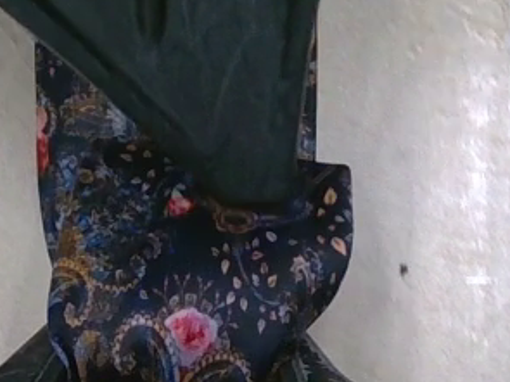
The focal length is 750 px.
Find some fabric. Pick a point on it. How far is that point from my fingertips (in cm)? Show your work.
Where the fingertips would meet: at (182, 325), depth ≈ 14.8 cm
Fabric: at (192, 286), depth ≈ 11.6 cm
Ahead = object depth − fingertip depth = 11.6 − 14.8 = -3.2 cm
Right of the fingertips ≈ 0.3 cm
Down from the fingertips ≈ -1.1 cm
Total distance = √(ahead² + right² + down²) = √((-3.2)² + 0.3² + (-1.1)²) = 3.4 cm
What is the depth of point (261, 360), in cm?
11.6
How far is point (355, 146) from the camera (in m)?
0.164
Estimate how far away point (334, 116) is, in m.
0.164
